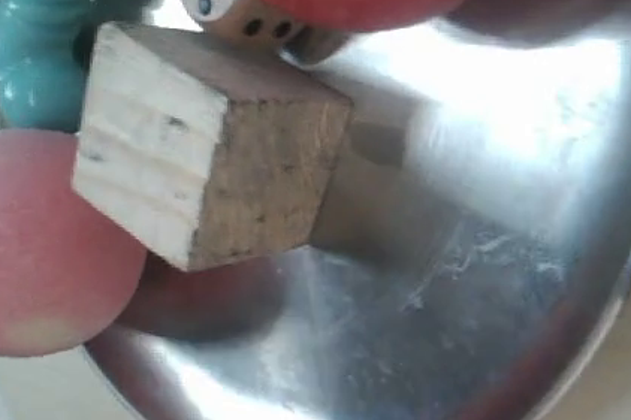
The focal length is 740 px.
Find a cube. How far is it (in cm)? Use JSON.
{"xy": [204, 147], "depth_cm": 18.7}
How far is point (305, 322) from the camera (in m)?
0.249
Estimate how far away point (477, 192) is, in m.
0.203
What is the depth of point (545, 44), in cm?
18.3
